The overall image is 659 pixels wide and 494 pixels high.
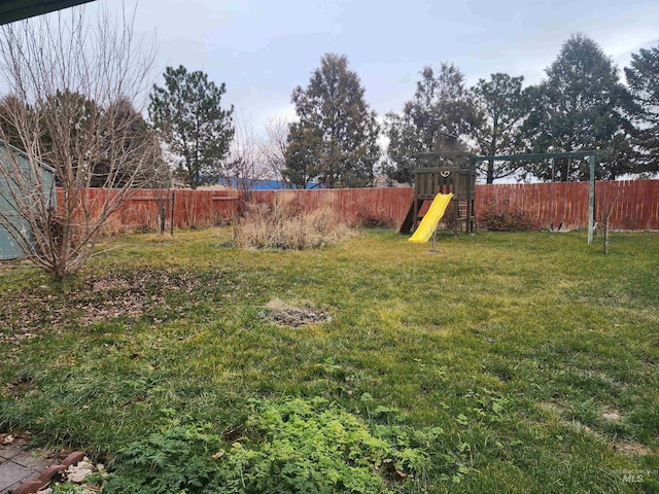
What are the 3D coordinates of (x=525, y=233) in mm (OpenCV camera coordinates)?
(5454, -387, 10672)

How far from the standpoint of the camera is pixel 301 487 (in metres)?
1.44

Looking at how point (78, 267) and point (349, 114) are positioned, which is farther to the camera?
point (349, 114)

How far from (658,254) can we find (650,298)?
3401 millimetres

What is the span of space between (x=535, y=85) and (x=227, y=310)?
68.0ft

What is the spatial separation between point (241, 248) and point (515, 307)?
5596 millimetres

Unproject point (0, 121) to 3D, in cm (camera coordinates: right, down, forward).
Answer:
(-360, -137, 420)

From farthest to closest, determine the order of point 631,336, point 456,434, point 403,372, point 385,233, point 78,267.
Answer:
point 385,233, point 78,267, point 631,336, point 403,372, point 456,434

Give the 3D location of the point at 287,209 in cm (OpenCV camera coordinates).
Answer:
(-111, -100, 1026)

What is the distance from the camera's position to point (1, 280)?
5258 mm

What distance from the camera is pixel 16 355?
2.78 metres

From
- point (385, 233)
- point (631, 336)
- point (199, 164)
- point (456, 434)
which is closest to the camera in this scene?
point (456, 434)

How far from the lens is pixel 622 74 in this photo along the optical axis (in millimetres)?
18047

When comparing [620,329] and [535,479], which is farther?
[620,329]

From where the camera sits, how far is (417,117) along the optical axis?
2045 cm

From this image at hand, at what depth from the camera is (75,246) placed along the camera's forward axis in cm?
518

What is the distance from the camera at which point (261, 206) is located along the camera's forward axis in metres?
10.9

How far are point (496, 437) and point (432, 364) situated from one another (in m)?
0.81

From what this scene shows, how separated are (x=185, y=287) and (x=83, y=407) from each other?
111 inches

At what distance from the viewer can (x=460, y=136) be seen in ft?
65.5

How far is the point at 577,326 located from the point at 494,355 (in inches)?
43.3

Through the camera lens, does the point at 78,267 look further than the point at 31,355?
Yes

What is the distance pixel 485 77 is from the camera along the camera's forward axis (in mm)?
19719
